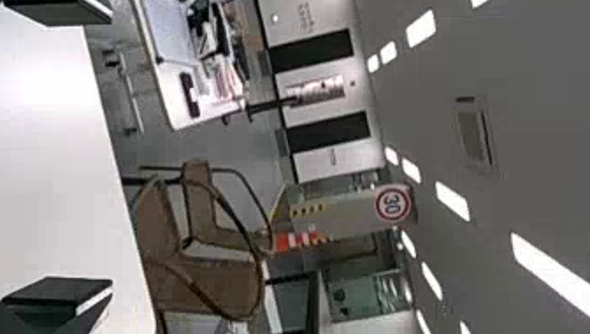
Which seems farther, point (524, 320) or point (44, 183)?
point (524, 320)

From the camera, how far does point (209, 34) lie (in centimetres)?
140.0

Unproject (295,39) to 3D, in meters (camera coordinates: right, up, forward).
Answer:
(0.018, 3.285, 9.678)

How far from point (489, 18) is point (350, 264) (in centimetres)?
816.6

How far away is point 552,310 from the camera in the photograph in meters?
3.30

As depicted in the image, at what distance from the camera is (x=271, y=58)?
9.93 metres

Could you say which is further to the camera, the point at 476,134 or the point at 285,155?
the point at 285,155

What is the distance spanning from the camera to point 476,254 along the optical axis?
15.887 ft

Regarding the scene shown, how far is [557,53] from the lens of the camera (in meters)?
2.46

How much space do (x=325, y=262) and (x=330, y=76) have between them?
5020 mm

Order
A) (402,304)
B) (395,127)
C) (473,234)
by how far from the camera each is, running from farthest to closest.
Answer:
1. (402,304)
2. (395,127)
3. (473,234)

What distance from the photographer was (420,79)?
5569 millimetres

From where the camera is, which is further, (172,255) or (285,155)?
(285,155)

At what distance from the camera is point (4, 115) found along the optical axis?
0.39m

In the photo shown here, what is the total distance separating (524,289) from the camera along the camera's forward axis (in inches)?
148.46

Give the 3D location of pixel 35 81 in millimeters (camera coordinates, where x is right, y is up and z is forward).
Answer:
(-312, 103, 448)

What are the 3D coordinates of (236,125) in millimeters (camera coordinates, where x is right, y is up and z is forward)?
(-848, 597, 5462)

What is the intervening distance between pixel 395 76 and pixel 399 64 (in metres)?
0.53

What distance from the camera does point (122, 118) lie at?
86.97 inches

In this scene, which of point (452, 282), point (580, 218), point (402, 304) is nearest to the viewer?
point (580, 218)

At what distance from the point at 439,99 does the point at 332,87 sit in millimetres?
5276

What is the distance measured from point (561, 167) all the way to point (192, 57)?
8.680 feet

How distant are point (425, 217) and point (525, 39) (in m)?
4.74
